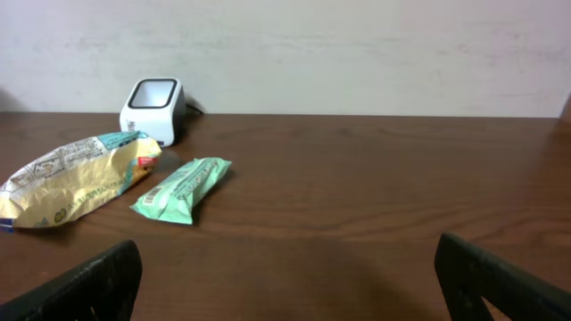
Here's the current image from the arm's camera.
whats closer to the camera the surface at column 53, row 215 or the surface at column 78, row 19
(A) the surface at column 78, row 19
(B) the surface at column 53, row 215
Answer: B
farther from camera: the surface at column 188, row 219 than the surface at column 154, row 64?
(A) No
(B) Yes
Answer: A
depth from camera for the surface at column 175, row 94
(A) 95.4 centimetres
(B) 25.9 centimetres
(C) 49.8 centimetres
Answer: C
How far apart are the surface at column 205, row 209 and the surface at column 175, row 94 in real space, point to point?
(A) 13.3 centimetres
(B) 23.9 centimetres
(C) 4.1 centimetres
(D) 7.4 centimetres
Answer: B
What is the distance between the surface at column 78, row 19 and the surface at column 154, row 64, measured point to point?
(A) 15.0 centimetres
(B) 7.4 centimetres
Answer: A
